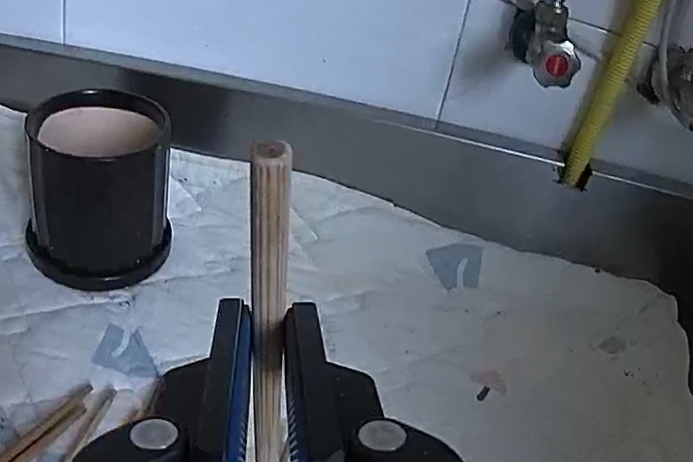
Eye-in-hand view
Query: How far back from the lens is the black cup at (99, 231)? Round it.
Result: 40 centimetres
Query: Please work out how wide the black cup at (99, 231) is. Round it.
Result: 10 centimetres
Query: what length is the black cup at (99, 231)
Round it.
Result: 15 centimetres
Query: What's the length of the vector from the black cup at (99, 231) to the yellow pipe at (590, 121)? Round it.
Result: 38 centimetres
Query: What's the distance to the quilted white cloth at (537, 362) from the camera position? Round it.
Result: 39 centimetres
